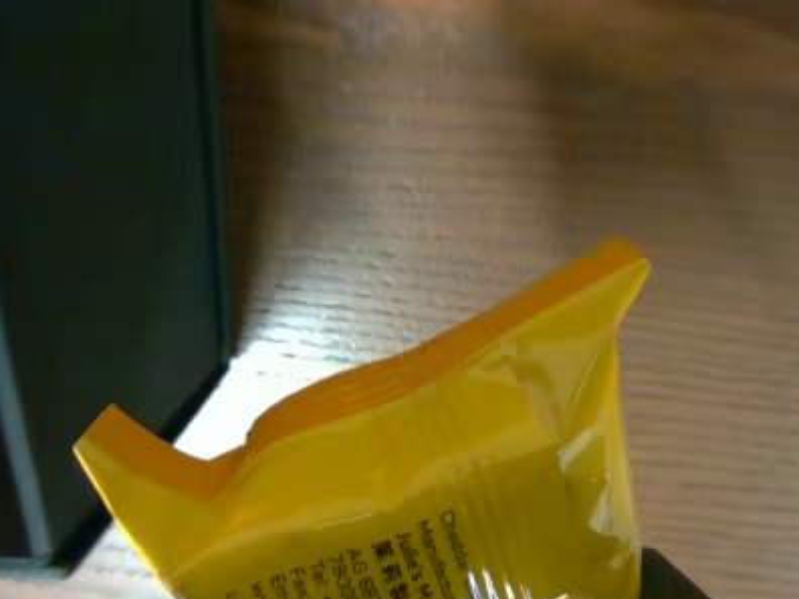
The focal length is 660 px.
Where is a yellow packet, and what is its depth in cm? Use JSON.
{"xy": [394, 553], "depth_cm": 6.4}
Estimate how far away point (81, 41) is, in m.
0.097
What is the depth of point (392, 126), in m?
0.151
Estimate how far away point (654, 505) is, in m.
0.193
